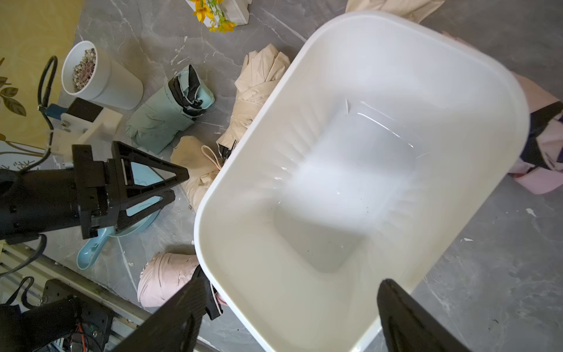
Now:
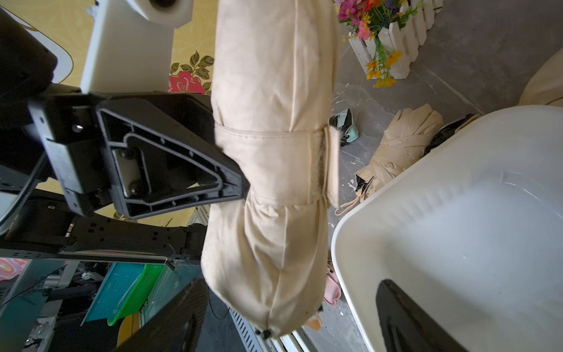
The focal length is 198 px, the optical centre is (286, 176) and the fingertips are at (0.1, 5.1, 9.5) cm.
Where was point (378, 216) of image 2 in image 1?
[250, 183]
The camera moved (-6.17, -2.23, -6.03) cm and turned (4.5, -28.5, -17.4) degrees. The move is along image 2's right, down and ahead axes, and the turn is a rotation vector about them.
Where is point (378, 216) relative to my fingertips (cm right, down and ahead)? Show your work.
Match in image 1: (250, 183)
Lens distortion: small
Corrected for the turn = (250, 183) rotated by (-4.5, 28.5, 17.4) degrees = (347, 203)
Parallax in x = 347 - 378 = -31 px
Pixels from centre = 347 - 286 = 61 px
Depth = (focal length * move right - pixels from centre * move ahead) / parallax = (198 * (-6.17) - 61 * (-6.03)) / (-31) = (-1221.66 - (-367.83)) / (-31) = -853.83 / (-31) = 27.5 cm
Right of the camera: about 12.7 cm
Down from the camera: about 5.2 cm
From the fingertips = (right, down, depth) - fingertips = (12.7, 5.2, 27.5) - (0.1, 5.1, 9.5) = (12.6, 0.1, 18.0) cm
Is that point where the fingertips would close? no
